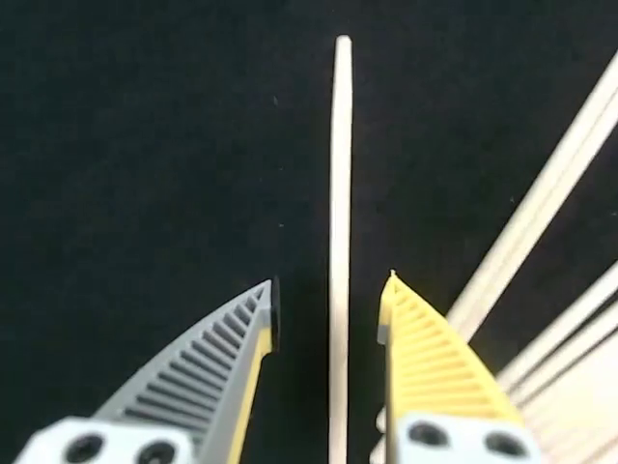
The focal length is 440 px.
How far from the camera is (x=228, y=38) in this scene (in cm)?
13.0

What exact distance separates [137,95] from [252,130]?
3.5cm

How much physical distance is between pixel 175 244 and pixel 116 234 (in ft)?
0.06

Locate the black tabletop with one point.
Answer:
[145, 145]

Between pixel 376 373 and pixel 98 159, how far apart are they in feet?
0.37

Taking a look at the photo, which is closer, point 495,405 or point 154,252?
point 495,405

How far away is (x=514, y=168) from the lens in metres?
0.14

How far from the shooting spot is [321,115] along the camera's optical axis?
5.35 inches

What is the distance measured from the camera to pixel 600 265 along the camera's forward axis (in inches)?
5.99

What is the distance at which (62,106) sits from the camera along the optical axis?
12.9cm

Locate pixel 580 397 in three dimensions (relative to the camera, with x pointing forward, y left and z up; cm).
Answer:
(15.5, -10.0, -6.0)

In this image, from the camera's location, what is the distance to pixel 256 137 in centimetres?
13.5

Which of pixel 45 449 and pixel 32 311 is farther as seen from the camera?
pixel 32 311

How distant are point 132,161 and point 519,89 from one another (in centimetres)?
12.3

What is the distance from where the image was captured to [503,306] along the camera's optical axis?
0.15 meters

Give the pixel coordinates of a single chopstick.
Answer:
(341,145)

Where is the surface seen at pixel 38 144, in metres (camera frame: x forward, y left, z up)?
(0.130, 0.077, 0.024)

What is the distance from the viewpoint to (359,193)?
141 mm
